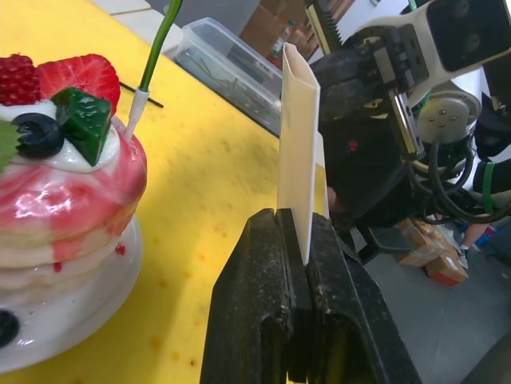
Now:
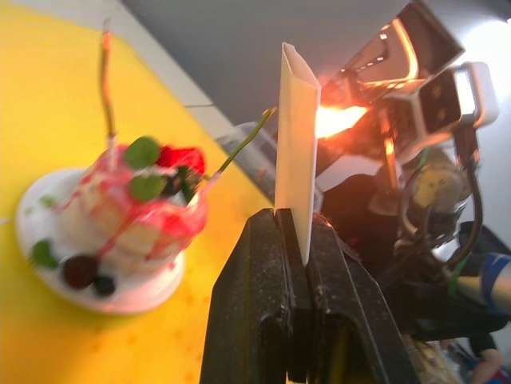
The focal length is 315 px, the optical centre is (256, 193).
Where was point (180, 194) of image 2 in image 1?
[69, 145]
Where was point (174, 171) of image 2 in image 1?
[49, 106]
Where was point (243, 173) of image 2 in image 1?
[205, 87]
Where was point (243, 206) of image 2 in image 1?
[214, 131]
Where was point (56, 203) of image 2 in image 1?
out of view
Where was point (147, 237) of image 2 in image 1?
[30, 240]
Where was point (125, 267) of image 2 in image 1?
[21, 292]
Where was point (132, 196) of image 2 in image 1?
out of view
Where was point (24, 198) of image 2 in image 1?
out of view
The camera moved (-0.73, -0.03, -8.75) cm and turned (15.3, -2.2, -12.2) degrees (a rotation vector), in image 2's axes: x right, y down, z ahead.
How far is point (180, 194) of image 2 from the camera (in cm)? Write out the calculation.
Same point in image 1: (69, 145)
Lens distortion: small
Without the rotation = (69, 145) rotated by (-15.3, 2.2, 12.2) degrees = (93, 193)
Shift in x = 93 - 180 = -87 px
Pixels from centre = 93 - 256 = -163 px
Depth = (focal length × move right - pixels from centre × move ahead) / shift = (315 × (-0.73) - (-163) × (-8.75)) / (-87) = (-229.95 - 1426.25) / (-87) = -1656.2 / (-87) = 19.0 cm
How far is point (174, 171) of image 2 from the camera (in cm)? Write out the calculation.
Same point in image 1: (49, 106)
Lens distortion: small
Without the rotation = (49, 106) rotated by (-15.3, 2.2, 12.2) degrees = (89, 156)
Shift in x = 89 - 174 = -85 px
Pixels from centre = 89 - 256 = -167 px
Depth = (focal length × move right - pixels from centre × move ahead) / shift = (315 × (-0.73) - (-167) × (-8.75)) / (-85) = (-229.95 - 1461.25) / (-85) = -1691.2 / (-85) = 19.9 cm
